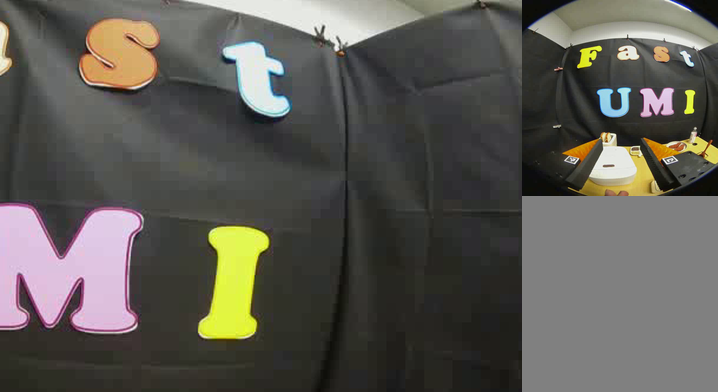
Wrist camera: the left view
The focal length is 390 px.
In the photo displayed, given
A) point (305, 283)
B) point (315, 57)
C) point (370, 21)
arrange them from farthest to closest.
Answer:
point (370, 21), point (315, 57), point (305, 283)

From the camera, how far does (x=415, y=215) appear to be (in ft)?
3.269

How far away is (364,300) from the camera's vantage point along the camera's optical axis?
1.007 meters

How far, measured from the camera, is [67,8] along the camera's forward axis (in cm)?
83.0

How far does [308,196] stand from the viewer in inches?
42.60

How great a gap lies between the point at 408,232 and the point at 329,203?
0.858 feet

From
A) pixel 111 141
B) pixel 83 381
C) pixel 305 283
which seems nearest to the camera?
pixel 83 381

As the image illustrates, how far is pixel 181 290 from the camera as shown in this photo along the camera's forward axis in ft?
2.691

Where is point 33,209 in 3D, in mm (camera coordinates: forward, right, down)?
(681, -470, 22)

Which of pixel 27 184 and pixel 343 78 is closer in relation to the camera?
pixel 27 184

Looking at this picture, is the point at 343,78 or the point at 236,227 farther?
the point at 343,78

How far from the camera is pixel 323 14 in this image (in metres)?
1.444

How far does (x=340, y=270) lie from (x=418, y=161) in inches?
17.25

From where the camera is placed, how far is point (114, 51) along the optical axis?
34.48 inches

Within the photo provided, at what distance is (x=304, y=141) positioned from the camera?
1128 millimetres

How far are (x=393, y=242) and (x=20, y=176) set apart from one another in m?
0.968

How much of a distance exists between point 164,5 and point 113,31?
0.229 meters

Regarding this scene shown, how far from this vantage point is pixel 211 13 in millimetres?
1096

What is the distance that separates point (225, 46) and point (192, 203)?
57.8 centimetres

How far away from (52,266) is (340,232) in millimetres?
813

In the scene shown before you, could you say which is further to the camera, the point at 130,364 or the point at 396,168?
the point at 396,168

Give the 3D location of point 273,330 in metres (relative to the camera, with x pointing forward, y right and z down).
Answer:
(0.932, 0.049, 0.384)

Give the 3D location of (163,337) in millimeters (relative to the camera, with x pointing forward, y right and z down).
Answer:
(775, -207, 361)
